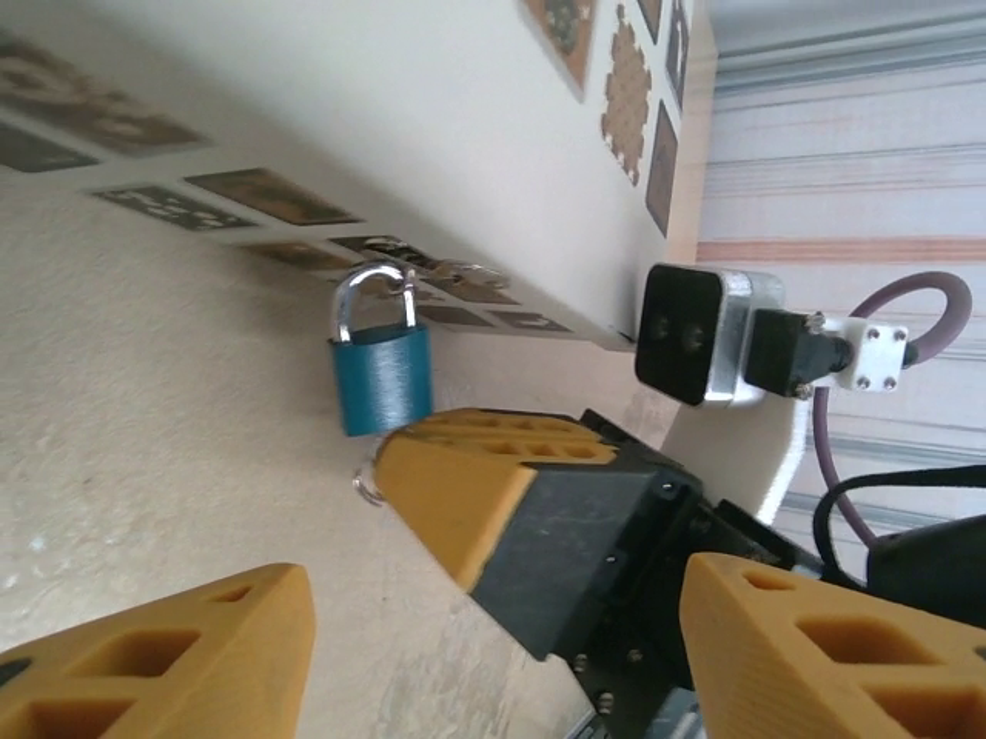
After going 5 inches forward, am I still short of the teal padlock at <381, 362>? no
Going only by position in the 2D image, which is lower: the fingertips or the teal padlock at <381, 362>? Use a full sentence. The fingertips are lower in the 2D image.
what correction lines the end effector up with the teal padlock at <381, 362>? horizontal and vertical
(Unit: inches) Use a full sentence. The in-plane displacement between the gripper axis and the teal padlock at <381, 362> amounts to 1.0 inches to the left and 0.4 inches up.
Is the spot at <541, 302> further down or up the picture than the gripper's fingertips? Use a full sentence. In the picture, the spot at <541, 302> appears further up.
